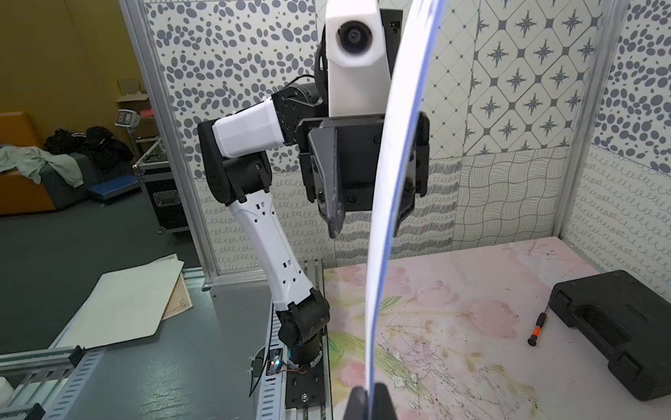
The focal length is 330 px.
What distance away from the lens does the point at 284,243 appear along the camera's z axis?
0.572 metres

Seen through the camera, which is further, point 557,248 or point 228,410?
point 557,248

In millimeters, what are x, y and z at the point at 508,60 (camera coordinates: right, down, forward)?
(406, -325, 734)

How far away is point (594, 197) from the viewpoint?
0.805 m

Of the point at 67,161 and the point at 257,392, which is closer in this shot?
the point at 257,392

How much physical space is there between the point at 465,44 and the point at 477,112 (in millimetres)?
149

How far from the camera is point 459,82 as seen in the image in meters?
0.745

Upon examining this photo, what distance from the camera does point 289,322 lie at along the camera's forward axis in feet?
1.842

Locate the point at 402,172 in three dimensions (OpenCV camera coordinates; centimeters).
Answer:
(1.3, -0.7, 6.3)

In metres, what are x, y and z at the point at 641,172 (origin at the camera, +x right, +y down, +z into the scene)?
(0.687, -0.079, 0.670)

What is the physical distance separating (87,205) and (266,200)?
3442mm

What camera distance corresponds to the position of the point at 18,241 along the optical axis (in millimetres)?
2723

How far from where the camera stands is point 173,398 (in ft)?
1.994

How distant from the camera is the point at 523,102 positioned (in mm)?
779

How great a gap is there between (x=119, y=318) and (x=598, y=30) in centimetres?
127.3

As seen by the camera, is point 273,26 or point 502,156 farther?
point 502,156

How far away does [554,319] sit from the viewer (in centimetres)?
66.1

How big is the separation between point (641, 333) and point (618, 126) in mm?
451

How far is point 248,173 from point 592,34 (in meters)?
0.837

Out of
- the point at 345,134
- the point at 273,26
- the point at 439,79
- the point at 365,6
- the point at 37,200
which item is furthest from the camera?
the point at 37,200

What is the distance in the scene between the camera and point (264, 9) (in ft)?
2.176

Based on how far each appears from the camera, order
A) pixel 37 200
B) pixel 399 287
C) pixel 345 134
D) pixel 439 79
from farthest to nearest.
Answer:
1. pixel 37 200
2. pixel 399 287
3. pixel 439 79
4. pixel 345 134

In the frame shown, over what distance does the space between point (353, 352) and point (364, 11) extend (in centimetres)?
59.9
